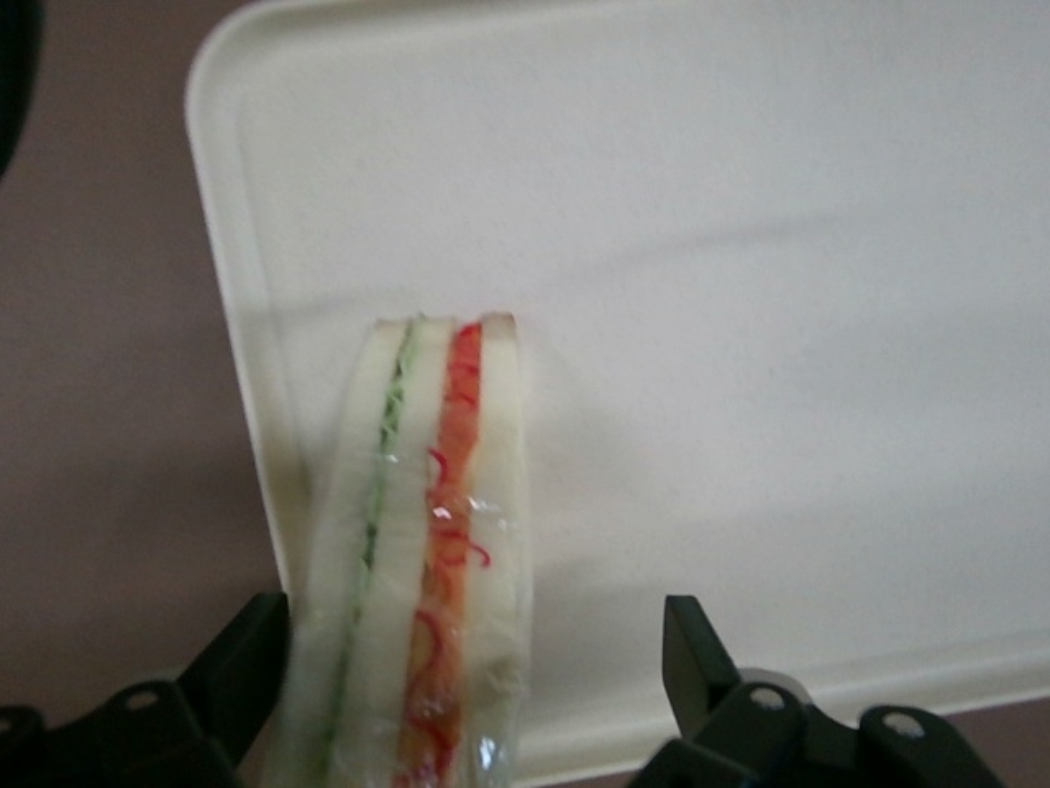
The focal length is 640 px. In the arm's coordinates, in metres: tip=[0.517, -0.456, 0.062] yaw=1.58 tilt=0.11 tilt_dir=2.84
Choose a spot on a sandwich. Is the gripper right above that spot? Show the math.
Sandwich: at (424, 560)
Where the gripper would land: (482, 606)
Offset right in the image ≈ -0.013 m
Offset up in the image ≈ 0.017 m
Image right, in the arm's axes = (cos(yaw), sin(yaw)) = (cos(1.58), sin(1.58)) = (-0.009, 1.000)
Image up, in the arm's axes = (-sin(yaw), cos(yaw)) = (-1.000, -0.009)
Move = offset right × image right + offset up × image up = -0.013 × (-0.009, 1.000) + 0.017 × (-1.000, -0.009) = (-0.017, -0.013) m
New position = tip + move = (0.517, -0.456) + (-0.017, -0.013) = (0.500, -0.469) m
Length of the move = √((-0.017)² + (-0.013)²) = 0.021 m
Lined up (within 0.02 m)? 0.021 ≥ 0.02, so no
